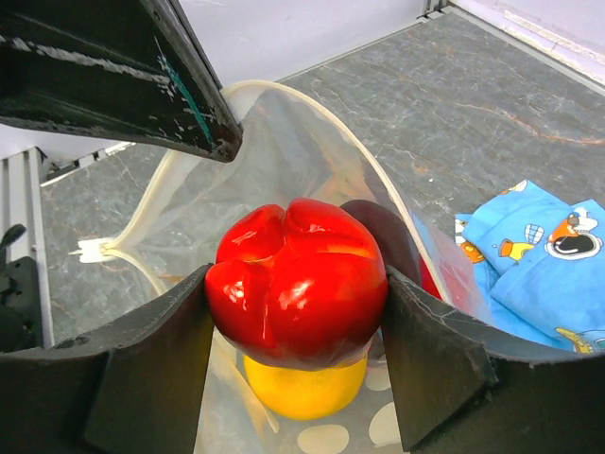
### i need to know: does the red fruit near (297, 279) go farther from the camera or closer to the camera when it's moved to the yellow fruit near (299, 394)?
farther

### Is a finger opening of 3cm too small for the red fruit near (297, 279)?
yes

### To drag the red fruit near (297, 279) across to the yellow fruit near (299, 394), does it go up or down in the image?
down

